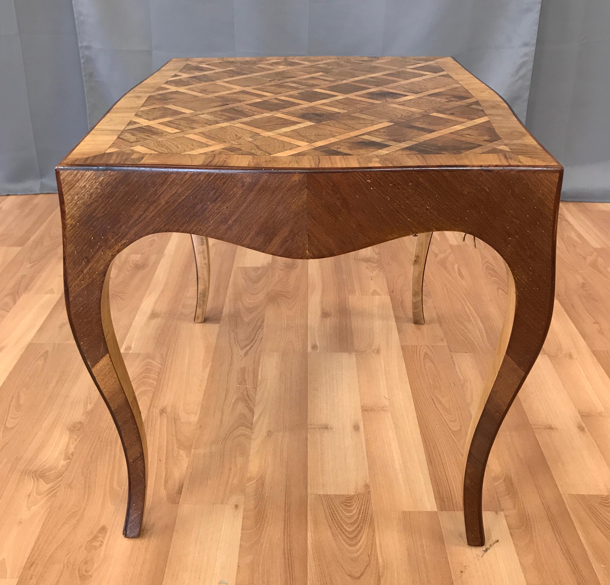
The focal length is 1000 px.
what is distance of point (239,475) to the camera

About 4.1 ft.

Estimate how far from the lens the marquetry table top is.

About 3.7 ft.

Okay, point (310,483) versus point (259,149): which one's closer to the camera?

Closer: point (259,149)

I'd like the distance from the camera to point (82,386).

It's 4.7 ft away.

